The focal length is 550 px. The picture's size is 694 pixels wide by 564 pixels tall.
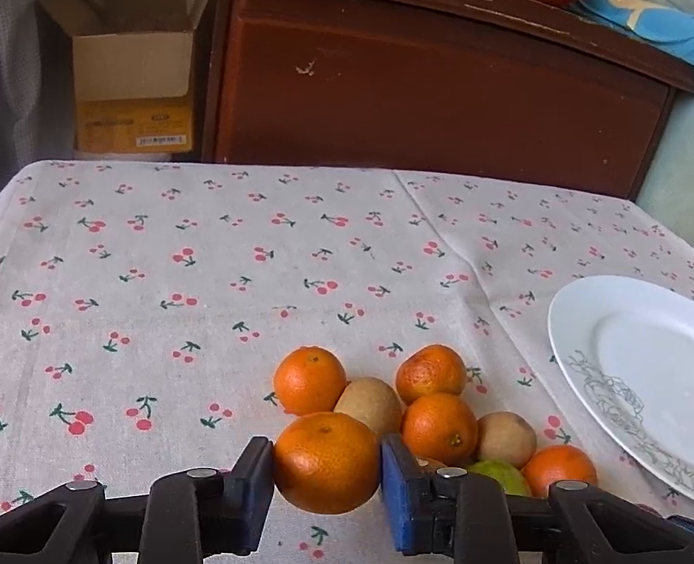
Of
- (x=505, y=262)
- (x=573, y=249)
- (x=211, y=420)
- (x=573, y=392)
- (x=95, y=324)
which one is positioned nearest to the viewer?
(x=211, y=420)

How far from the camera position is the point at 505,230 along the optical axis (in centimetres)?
39.1

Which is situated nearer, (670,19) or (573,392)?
(573,392)

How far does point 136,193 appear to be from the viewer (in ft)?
1.12

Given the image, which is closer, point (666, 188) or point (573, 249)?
point (573, 249)

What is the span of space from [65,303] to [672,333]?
368mm

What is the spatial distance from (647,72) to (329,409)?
0.45 meters

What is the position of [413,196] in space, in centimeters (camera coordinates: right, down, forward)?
(5.0, -6.4, 41.0)

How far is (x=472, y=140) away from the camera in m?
0.47

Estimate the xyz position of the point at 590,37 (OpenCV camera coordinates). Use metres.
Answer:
(0.211, -0.215, 0.414)

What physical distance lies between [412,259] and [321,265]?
61 millimetres

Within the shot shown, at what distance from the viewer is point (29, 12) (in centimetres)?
41.8

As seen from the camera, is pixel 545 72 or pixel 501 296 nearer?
pixel 501 296

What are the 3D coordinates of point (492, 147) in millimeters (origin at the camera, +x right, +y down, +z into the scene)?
(131, -122, 475)

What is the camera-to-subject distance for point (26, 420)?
0.18m

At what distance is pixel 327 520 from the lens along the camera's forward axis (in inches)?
7.21

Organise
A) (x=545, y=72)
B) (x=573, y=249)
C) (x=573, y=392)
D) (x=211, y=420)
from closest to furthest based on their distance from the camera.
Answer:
(x=211, y=420) → (x=573, y=392) → (x=573, y=249) → (x=545, y=72)

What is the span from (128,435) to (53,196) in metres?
0.20

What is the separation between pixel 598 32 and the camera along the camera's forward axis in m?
0.41

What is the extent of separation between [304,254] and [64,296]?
0.453 feet

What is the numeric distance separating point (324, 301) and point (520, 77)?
0.958ft

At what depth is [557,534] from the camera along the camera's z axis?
84mm

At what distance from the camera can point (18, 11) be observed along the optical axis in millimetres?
392
